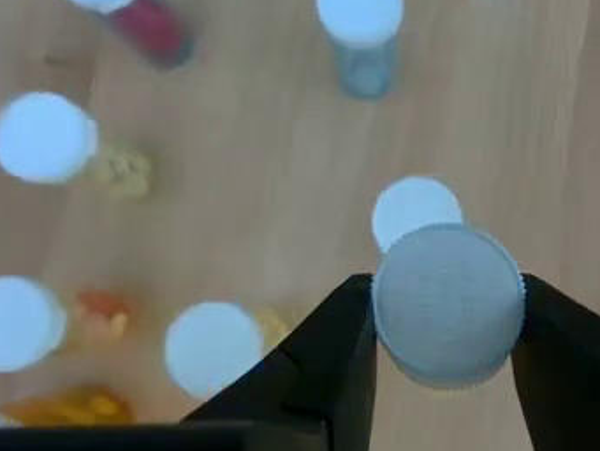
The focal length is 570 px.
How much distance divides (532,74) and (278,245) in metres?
0.123

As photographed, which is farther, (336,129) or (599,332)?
(336,129)

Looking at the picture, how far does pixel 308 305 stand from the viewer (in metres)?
0.222

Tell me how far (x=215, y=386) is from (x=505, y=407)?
111 mm

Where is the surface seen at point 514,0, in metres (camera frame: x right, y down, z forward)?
(0.089, -0.093, 0.223)

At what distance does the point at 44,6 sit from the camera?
30.2cm

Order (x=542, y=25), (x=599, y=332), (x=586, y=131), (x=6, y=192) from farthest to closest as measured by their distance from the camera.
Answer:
(x=6, y=192) → (x=586, y=131) → (x=542, y=25) → (x=599, y=332)

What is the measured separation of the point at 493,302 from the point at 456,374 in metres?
0.013

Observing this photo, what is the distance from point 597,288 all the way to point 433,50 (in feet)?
0.433

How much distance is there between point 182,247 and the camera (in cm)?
23.2

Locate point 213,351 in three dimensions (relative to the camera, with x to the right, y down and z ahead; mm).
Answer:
(-23, 34, 164)

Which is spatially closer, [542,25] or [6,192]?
[542,25]

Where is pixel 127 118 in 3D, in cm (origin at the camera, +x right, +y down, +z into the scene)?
(-6.7, -4.3, 24.1)

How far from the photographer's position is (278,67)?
234mm

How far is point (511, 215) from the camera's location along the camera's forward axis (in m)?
0.214

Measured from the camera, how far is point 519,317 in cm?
9.1

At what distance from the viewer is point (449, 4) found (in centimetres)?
22.7

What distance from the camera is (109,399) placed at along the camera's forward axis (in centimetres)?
22.8

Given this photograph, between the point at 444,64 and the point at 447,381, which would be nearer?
the point at 447,381

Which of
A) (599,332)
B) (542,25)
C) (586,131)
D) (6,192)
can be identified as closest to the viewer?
(599,332)

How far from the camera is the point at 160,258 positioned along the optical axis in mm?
233

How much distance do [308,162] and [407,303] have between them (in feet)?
0.458

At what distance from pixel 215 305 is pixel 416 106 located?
114 mm
